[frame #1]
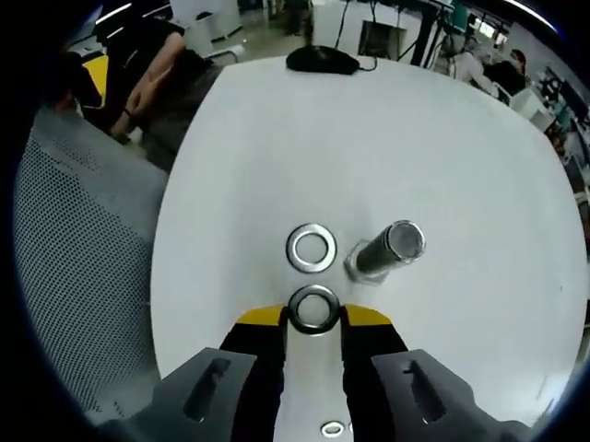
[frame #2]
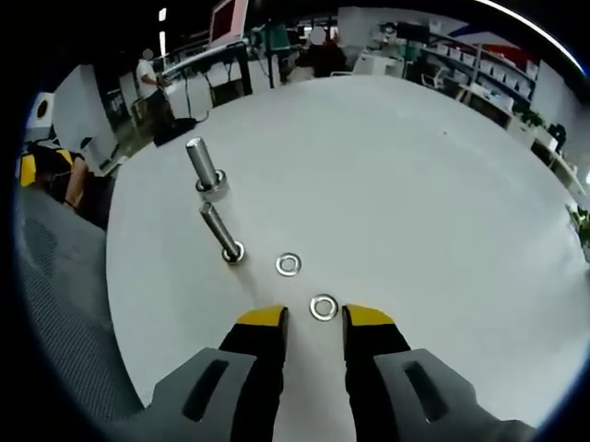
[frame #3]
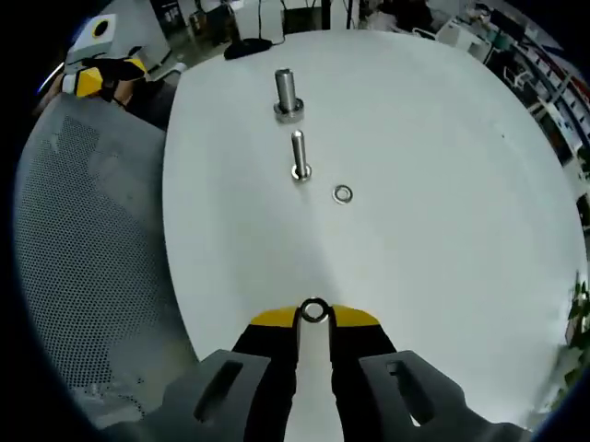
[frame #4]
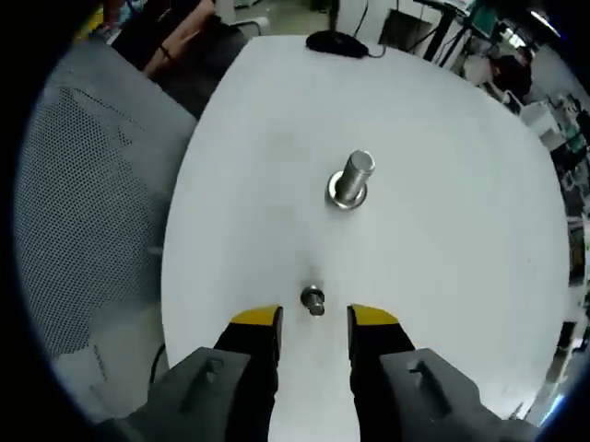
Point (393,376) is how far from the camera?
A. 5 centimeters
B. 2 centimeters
A

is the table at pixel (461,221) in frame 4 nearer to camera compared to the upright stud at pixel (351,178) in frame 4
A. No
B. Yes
A

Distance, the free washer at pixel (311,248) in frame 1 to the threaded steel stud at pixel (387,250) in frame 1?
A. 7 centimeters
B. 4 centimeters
A

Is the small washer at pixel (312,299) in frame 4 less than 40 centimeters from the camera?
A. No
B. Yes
B

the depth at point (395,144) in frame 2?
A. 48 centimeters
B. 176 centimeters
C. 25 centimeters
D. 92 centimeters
C

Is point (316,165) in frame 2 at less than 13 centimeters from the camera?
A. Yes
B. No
B

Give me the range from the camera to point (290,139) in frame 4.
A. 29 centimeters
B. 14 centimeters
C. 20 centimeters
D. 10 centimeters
C

